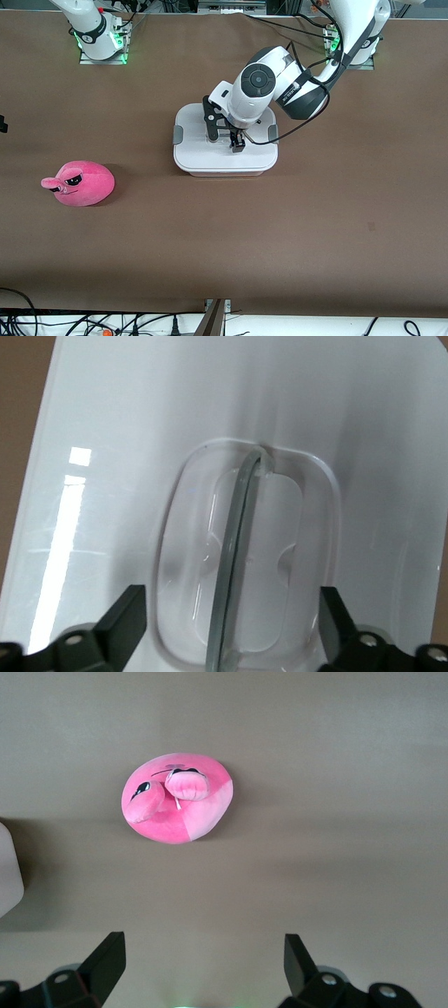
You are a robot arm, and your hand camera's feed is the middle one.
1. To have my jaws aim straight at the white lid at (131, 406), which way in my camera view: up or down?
up
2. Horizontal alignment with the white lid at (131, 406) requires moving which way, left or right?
left
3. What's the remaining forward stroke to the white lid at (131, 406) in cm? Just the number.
1.6
